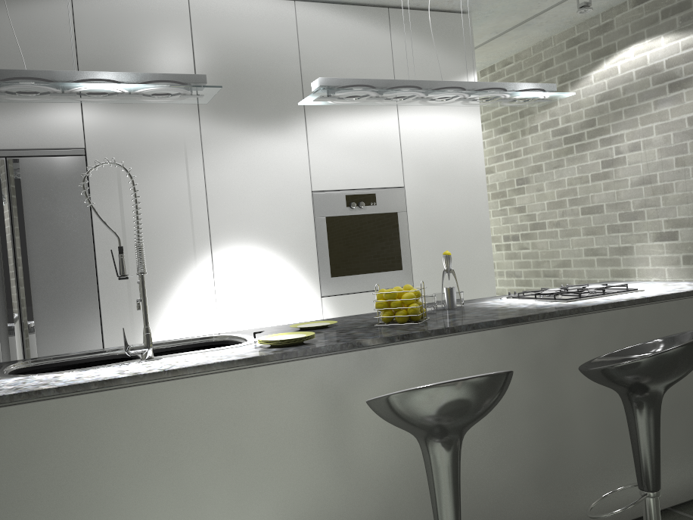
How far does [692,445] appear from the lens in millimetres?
3124

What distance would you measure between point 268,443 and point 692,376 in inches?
81.3

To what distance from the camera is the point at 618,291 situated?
3.26 m

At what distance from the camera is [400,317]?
2809mm

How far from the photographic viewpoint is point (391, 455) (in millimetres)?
2480

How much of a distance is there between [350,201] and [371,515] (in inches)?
97.2

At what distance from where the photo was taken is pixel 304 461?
2340 millimetres

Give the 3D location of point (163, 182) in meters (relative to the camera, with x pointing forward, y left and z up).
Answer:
(4.03, 1.10, 0.46)

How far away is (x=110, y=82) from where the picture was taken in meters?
2.74

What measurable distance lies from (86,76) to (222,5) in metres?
1.76

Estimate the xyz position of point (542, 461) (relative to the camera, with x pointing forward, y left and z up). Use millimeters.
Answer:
(2766, -807, -827)

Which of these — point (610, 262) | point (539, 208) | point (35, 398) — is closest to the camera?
point (35, 398)

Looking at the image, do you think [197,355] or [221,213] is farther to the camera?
[221,213]

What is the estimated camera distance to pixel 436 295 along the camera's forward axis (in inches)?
135

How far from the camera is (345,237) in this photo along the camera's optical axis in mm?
4505

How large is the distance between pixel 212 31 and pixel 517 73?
319 cm

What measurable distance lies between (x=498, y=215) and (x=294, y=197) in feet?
9.68

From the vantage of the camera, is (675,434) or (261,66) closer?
(675,434)

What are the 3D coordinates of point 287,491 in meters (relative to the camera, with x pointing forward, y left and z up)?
(2.31, 0.20, -0.80)

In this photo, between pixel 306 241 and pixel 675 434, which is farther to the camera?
pixel 306 241

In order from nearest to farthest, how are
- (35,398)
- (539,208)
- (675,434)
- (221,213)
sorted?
(35,398)
(675,434)
(221,213)
(539,208)

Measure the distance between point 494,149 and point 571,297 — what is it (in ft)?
12.0

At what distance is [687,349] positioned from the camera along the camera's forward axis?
2.16 m
